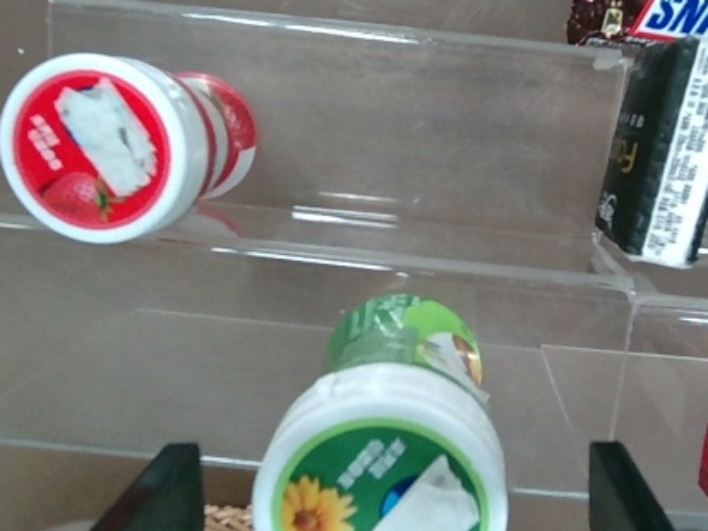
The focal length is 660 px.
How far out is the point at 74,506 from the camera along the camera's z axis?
42.7 centimetres

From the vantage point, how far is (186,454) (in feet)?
0.463

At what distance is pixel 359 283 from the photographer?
0.224 metres

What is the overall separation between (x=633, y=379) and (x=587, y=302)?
32 millimetres

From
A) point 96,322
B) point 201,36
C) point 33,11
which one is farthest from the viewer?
point 33,11

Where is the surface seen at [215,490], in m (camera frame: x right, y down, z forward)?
(-0.081, 0.133, 0.413)

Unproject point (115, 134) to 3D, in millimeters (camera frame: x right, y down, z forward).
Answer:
(-67, -37, 194)

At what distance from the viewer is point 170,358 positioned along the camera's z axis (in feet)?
0.781

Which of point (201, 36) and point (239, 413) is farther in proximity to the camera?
point (201, 36)

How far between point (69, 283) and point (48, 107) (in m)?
0.067

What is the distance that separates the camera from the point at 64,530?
40.3 cm

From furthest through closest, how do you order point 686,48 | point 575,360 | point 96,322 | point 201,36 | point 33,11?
point 33,11
point 201,36
point 96,322
point 575,360
point 686,48

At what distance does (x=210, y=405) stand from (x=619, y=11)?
0.240 meters

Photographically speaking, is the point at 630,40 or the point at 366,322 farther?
the point at 630,40

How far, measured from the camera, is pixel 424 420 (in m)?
0.137

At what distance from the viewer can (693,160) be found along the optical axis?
7.89 inches

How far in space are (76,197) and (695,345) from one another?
19.9cm

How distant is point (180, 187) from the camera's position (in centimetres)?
19.7

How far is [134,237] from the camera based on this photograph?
201mm

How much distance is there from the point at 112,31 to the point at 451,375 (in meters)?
0.205

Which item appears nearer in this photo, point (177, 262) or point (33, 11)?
point (177, 262)

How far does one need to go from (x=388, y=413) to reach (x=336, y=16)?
0.849 ft

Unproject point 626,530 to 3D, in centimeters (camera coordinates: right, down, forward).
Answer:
(4.5, 4.4, 10.7)
